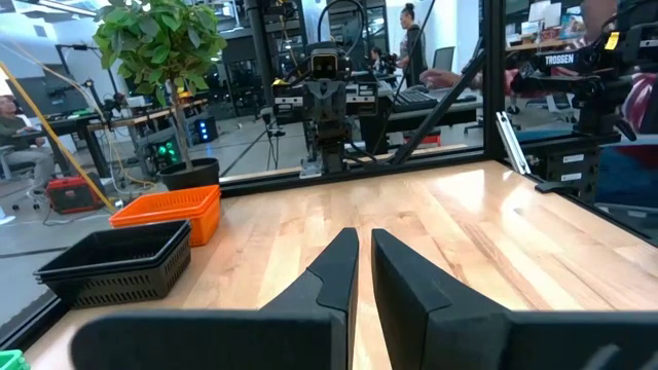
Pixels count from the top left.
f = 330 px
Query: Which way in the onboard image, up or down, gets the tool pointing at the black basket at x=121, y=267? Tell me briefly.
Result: Looks like down.
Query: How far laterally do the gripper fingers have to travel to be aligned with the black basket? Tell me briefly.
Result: About 26.2 centimetres left.
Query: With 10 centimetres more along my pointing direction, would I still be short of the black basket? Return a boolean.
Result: true
